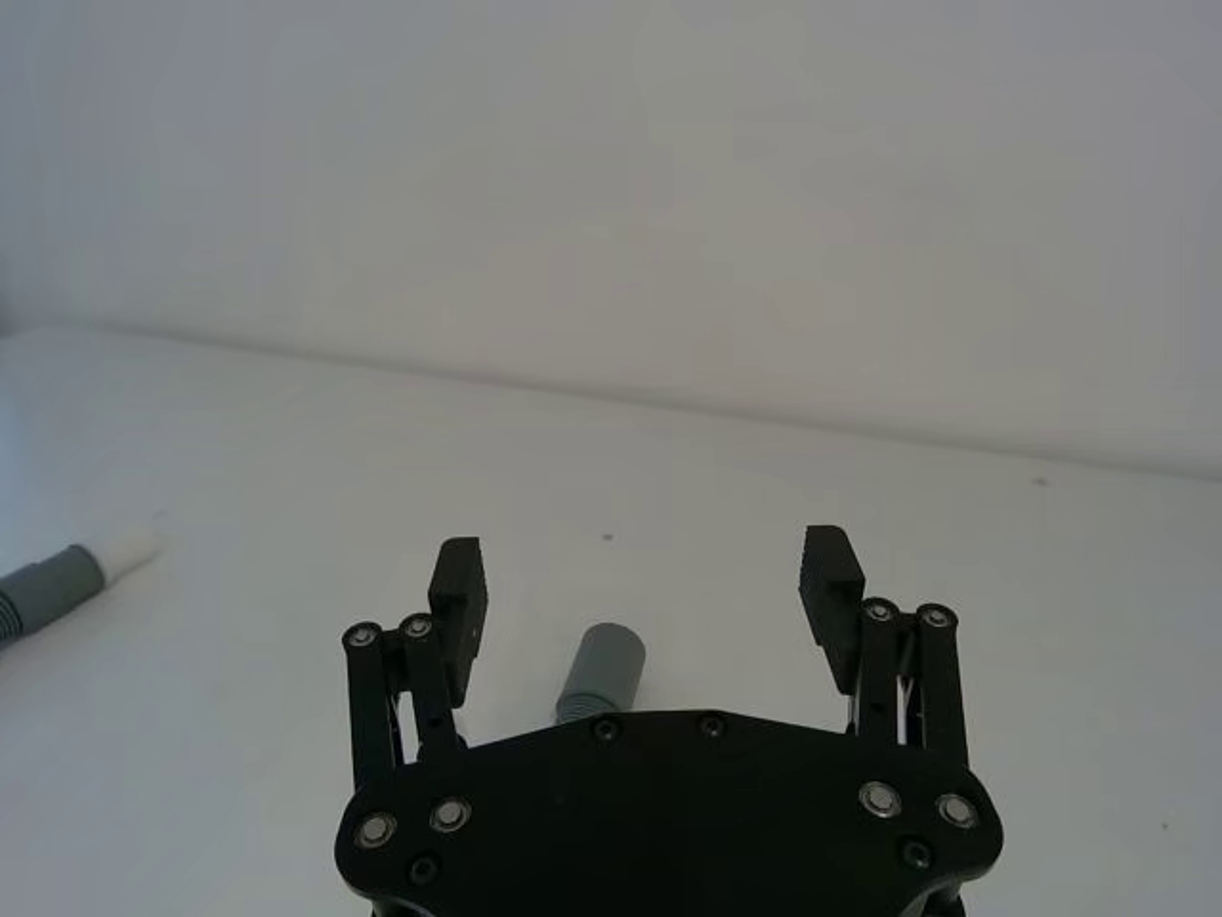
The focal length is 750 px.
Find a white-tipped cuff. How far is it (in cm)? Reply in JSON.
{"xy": [86, 575], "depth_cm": 34.6}
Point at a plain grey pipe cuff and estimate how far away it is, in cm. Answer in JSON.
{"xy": [602, 669], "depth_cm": 28.3}
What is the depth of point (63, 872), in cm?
22.9
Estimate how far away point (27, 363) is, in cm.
59.9
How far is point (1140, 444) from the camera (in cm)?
42.5
